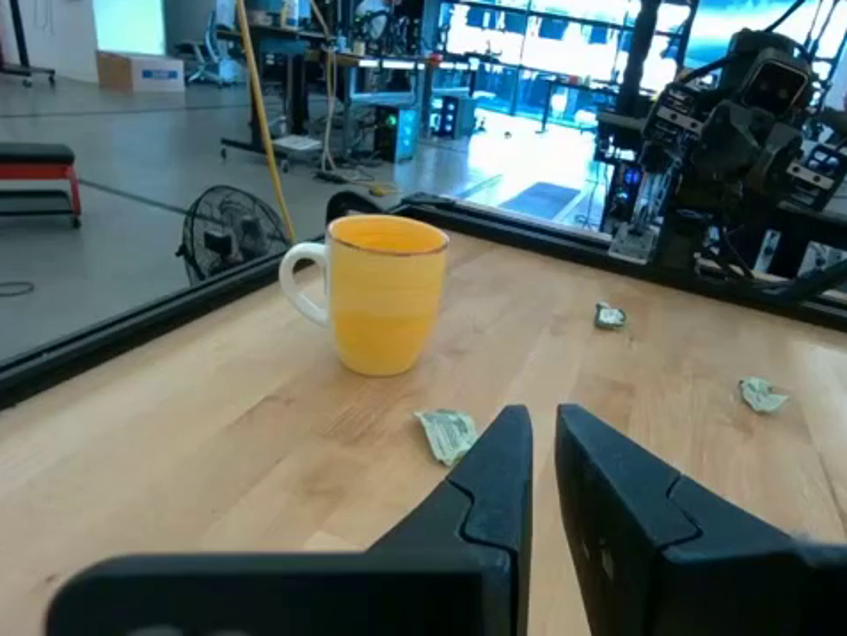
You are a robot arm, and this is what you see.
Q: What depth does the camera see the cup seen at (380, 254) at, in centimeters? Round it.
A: Around 38 centimeters.
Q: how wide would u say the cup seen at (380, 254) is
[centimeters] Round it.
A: 12 centimeters
